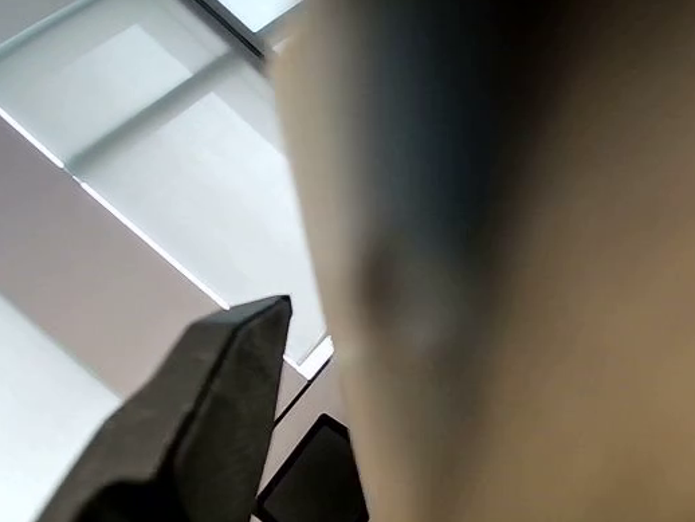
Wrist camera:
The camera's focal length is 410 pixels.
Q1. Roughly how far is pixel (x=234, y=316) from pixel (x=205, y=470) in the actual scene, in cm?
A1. 2.7 cm.

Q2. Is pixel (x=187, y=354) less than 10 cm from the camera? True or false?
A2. True.

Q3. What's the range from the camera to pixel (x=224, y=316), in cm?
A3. 7.8 cm.

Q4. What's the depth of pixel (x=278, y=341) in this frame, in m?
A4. 0.086 m.

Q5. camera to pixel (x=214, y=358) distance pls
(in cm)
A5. 6.5 cm.

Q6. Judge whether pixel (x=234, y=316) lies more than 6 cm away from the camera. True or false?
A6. True.

